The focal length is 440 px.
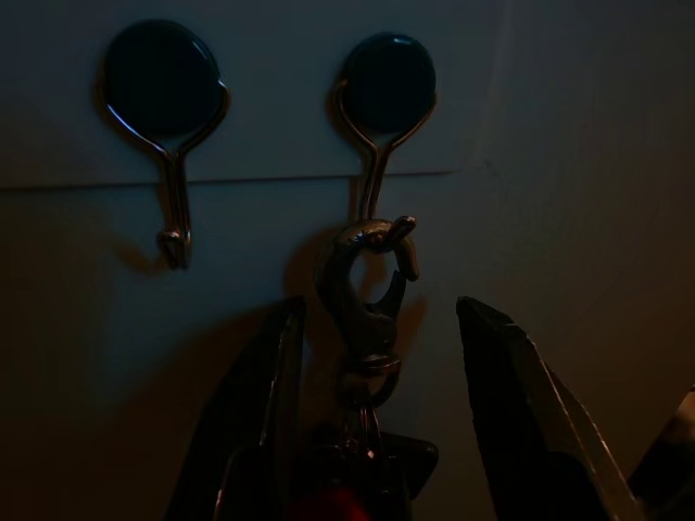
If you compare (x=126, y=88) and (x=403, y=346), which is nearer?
(x=126, y=88)

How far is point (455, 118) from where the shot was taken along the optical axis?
10.2cm

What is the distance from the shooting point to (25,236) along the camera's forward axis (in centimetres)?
8.8

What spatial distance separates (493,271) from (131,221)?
0.10m

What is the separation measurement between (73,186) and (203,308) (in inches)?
1.51

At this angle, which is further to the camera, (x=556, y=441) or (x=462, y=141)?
(x=462, y=141)

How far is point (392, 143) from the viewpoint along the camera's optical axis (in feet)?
0.32

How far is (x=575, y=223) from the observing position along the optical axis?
129 millimetres

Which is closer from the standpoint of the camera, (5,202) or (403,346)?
(5,202)

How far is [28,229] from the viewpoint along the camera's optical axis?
88 mm

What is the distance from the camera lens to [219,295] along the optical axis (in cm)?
10.6

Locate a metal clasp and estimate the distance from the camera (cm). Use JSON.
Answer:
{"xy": [367, 283], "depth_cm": 11.6}

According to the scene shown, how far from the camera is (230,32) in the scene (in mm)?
82

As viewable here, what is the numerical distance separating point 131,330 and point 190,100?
56 mm

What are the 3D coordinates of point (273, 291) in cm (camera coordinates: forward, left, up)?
(11.0, 1.9, -0.8)

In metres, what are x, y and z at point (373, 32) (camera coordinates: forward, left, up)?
(0.089, -0.005, 0.046)

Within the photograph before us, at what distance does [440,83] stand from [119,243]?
0.08m

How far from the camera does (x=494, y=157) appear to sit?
110mm
